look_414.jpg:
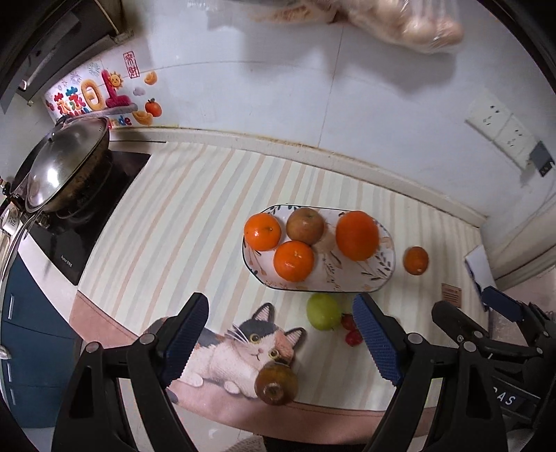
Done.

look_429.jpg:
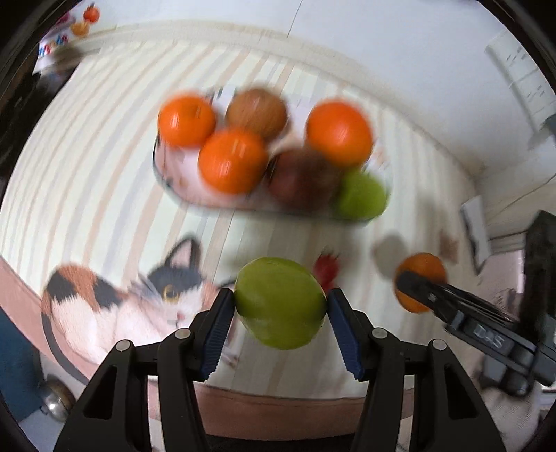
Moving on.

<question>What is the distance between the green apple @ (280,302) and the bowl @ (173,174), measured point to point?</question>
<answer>It's about 16.4 cm.</answer>
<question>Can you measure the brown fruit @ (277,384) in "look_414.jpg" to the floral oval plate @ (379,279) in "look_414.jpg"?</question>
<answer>Approximately 24.4 cm.</answer>
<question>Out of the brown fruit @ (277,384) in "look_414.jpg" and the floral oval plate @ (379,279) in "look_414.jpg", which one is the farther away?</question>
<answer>The floral oval plate is deeper.</answer>
